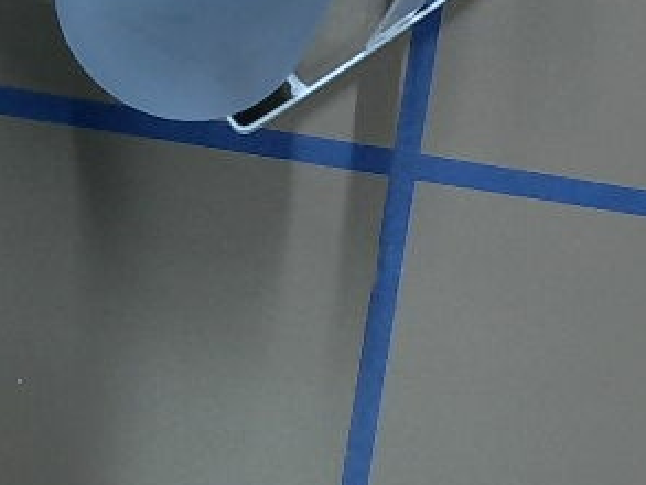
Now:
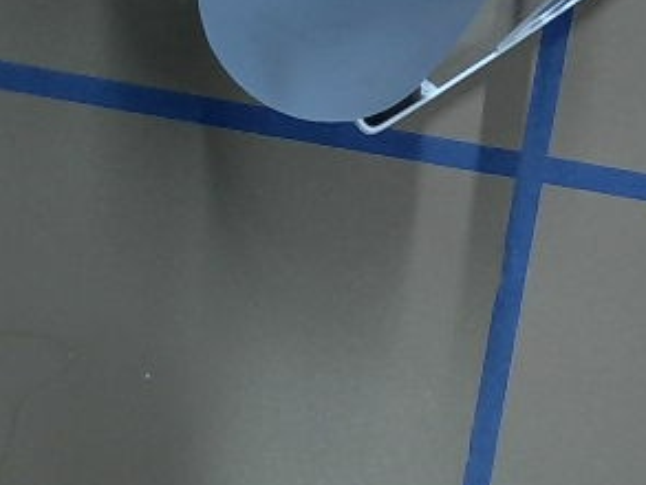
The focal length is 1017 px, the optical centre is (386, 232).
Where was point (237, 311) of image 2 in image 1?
[111, 313]
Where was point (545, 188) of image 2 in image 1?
[418, 185]
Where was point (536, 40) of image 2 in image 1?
[407, 39]
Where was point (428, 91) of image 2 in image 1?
[298, 89]
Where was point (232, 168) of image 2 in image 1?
[103, 169]
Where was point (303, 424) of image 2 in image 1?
[180, 424]
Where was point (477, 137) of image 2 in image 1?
[350, 136]
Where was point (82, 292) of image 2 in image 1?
out of view
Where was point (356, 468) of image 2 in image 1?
[235, 467]
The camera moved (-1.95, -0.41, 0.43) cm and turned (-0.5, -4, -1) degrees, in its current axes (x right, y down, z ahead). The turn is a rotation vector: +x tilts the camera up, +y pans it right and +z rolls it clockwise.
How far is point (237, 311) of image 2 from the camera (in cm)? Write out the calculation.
In image 1: (111, 313)
Lens distortion: small
Without the rotation = (111, 313) rotated by (0.5, 4, 1) degrees = (185, 299)
Disparity in x = 185 − 237 = -52 px
Pixels from centre = 185 − 386 = -201 px
Depth = (focal length × move right − pixels from centre × move ahead) ÷ disparity = (1017 × (-1.95) − (-201) × 0.43) ÷ (-52) = (-1983.15 − (-86.43)) ÷ (-52) = -1896.72 ÷ (-52) = 36.5 cm
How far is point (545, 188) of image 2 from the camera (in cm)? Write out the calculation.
In image 1: (418, 185)
Lens distortion: small
Without the rotation = (418, 185) rotated by (0.5, 4, 1) degrees = (490, 177)
Disparity in x = 490 − 545 = -55 px
Pixels from centre = 490 − 386 = 104 px
Depth = (focal length × move right − pixels from centre × move ahead) ÷ disparity = (1017 × (-1.95) − 104 × 0.43) ÷ (-55) = (-1983.15 − 44.72) ÷ (-55) = -2027.87 ÷ (-55) = 36.9 cm
